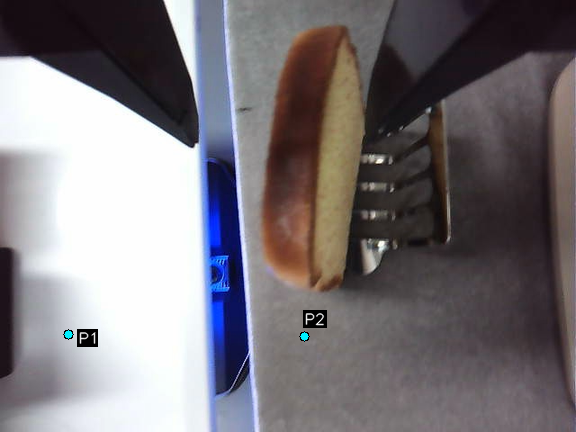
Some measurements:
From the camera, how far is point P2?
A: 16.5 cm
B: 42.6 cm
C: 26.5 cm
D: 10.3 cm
C
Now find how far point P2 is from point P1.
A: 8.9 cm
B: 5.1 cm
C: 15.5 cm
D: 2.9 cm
C
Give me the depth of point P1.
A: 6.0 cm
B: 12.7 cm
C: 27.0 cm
C
